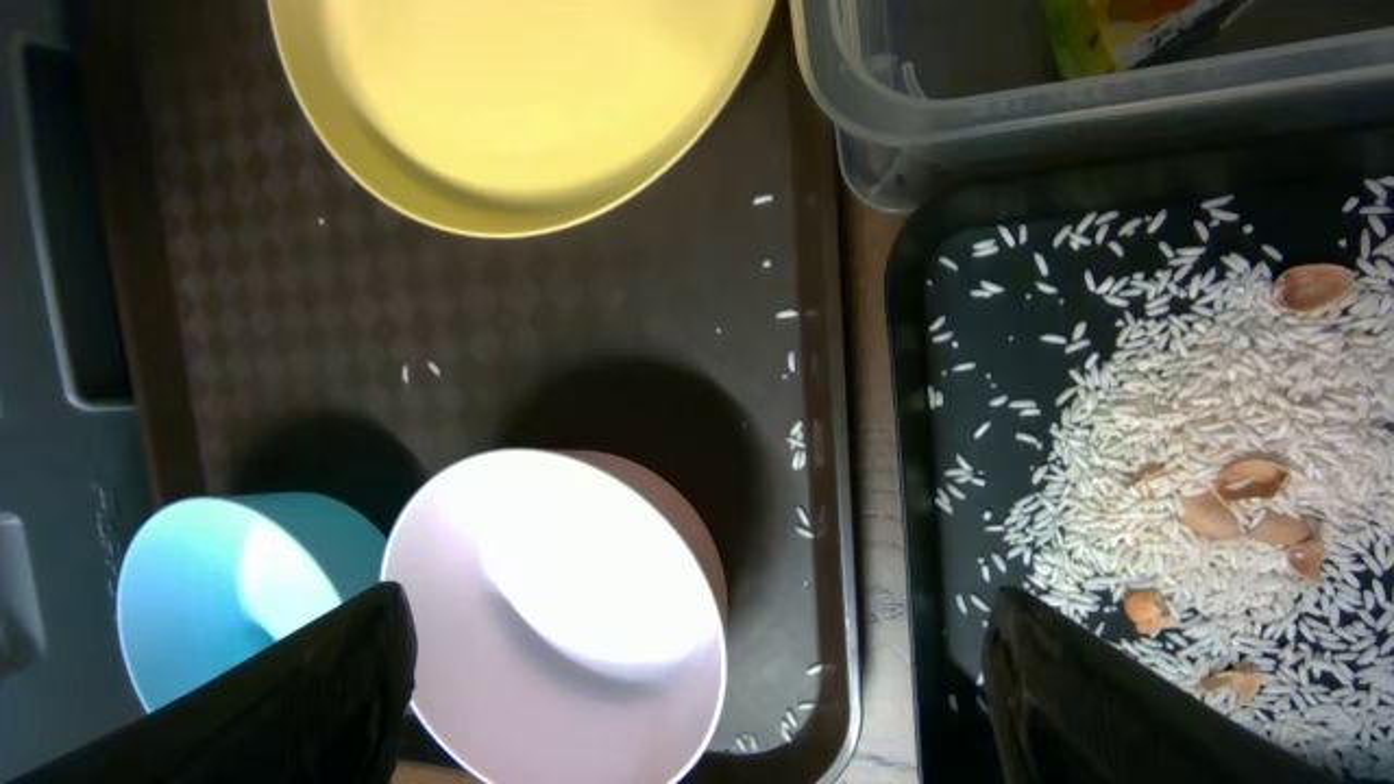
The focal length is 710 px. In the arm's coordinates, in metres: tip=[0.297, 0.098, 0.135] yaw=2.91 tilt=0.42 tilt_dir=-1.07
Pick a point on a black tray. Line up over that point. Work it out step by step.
Black tray: pixel (597, 329)
Going straight down, the gripper lands at: (818, 446)
Offset right in the picture ≈ -0.077 m
Offset up in the picture ≈ 0.037 m
Picture right, in the arm's axes = (cos(yaw), sin(yaw)) = (cos(2.91), sin(2.91)) = (-0.973, 0.230)
Picture up, in the arm's axes = (-sin(yaw), cos(yaw)) = (-0.230, -0.973)
Move = offset right × picture right + offset up × picture up = -0.077 × (-0.973, 0.230) + 0.037 × (-0.230, -0.973) = (0.066, -0.054) m
Goal = tip + move = (0.297, 0.098) + (0.066, -0.054) = (0.363, 0.044) m
Distance to move = √(0.066² + (-0.054)²) = 0.085 m
Already lined up (within 0.02 m)? 0.085 ≥ 0.02, so no
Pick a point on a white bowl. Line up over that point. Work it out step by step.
White bowl: pixel (554, 565)
Going straight down, the gripper lands at: (818, 446)
Offset right in the picture ≈ -0.096 m
Offset up in the picture ≈ -0.050 m
Picture right, in the arm's axes = (cos(yaw), sin(yaw)) = (cos(2.91), sin(2.91)) = (-0.973, 0.230)
Picture up, in the arm's axes = (-sin(yaw), cos(yaw)) = (-0.230, -0.973)
Move = offset right × picture right + offset up × picture up = -0.096 × (-0.973, 0.230) + (-0.050) × (-0.230, -0.973) = (0.105, 0.027) m
Goal = tip + move = (0.297, 0.098) + (0.105, 0.027) = (0.402, 0.125) m
Distance to move = √(0.105² + 0.027²) = 0.108 m
Already lined up (within 0.02 m)? 0.108 ≥ 0.02, so no
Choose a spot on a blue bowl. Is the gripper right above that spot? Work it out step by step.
Blue bowl: pixel (245, 565)
Going straight down, the gripper lands at: (818, 446)
Offset right in the picture ≈ -0.242 m
Offset up in the picture ≈ -0.065 m
Picture right, in the arm's axes = (cos(yaw), sin(yaw)) = (cos(2.91), sin(2.91)) = (-0.973, 0.230)
Picture up, in the arm's axes = (-sin(yaw), cos(yaw)) = (-0.230, -0.973)
Move = offset right × picture right + offset up × picture up = -0.242 × (-0.973, 0.230) + (-0.065) × (-0.230, -0.973) = (0.250, 0.008) m
Goal = tip + move = (0.297, 0.098) + (0.250, 0.008) = (0.547, 0.106) m
Distance to move = √(0.250² + 0.008²) = 0.250 m
Lined up (within 0.02 m)? 0.250 ≥ 0.02, so no
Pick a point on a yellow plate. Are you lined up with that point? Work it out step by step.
Yellow plate: pixel (506, 109)
Going straight down, the gripper lands at: (818, 446)
Offset right in the picture ≈ -0.109 m
Offset up in the picture ≈ 0.112 m
Picture right, in the arm's axes = (cos(yaw), sin(yaw)) = (cos(2.91), sin(2.91)) = (-0.973, 0.230)
Picture up, in the arm's axes = (-sin(yaw), cos(yaw)) = (-0.230, -0.973)
Move = offset right × picture right + offset up × picture up = -0.109 × (-0.973, 0.230) + 0.112 × (-0.230, -0.973) = (0.080, -0.134) m
Goal = tip + move = (0.297, 0.098) + (0.080, -0.134) = (0.377, -0.036) m
Distance to move = √(0.080² + (-0.134)²) = 0.156 m
Lined up (within 0.02 m)? 0.156 ≥ 0.02, so no
